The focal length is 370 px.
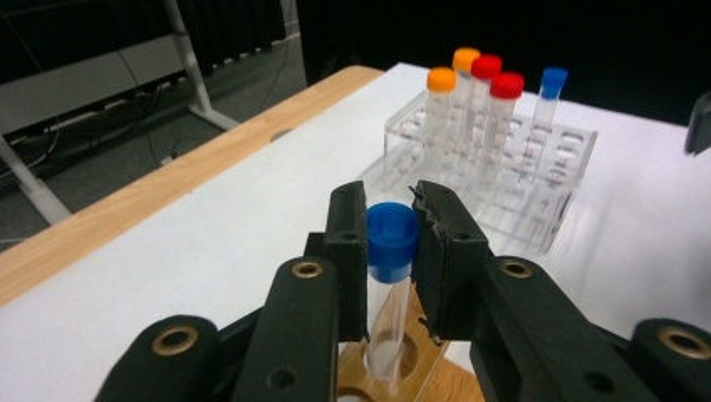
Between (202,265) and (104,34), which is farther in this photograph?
(104,34)

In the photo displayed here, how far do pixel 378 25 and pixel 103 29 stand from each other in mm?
1289

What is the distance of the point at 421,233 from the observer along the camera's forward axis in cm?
8.9

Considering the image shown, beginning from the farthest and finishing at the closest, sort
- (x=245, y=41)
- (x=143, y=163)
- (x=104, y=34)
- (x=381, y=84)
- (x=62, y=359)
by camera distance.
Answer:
1. (x=245, y=41)
2. (x=104, y=34)
3. (x=143, y=163)
4. (x=381, y=84)
5. (x=62, y=359)

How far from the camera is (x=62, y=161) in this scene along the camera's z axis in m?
1.532

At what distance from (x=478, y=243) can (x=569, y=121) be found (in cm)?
44.8

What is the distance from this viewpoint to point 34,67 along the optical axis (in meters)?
1.482

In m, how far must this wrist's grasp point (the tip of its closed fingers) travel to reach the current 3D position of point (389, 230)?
0.020

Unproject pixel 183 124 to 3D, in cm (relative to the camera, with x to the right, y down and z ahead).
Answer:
(-82.4, -36.8, 173.8)

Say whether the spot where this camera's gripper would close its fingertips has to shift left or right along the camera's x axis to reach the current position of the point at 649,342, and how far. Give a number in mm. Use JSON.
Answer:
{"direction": "right", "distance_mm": 37}

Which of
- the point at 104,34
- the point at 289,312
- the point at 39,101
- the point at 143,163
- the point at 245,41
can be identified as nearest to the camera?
the point at 289,312

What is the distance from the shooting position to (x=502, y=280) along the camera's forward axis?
0.068 m

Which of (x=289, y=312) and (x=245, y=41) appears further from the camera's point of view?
(x=245, y=41)

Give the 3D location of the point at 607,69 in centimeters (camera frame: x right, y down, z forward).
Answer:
(53.1, -27.8, 76.0)

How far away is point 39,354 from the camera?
24.2 centimetres

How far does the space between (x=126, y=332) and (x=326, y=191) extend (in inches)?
7.76

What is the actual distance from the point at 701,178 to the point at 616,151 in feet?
0.243

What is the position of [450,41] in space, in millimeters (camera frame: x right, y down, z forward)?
(274, -465, 1050)

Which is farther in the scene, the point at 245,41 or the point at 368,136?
the point at 245,41

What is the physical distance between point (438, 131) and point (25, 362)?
332 millimetres

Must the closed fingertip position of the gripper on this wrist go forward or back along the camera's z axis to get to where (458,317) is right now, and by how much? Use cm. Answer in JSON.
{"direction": "back", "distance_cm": 3.4}

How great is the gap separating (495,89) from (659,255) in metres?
0.191

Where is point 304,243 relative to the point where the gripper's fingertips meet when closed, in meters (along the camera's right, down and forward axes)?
(-0.053, 0.028, 0.196)

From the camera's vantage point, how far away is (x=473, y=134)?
296 millimetres

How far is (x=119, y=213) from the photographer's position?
14.79 inches

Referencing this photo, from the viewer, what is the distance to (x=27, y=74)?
4.101ft

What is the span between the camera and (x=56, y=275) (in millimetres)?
292
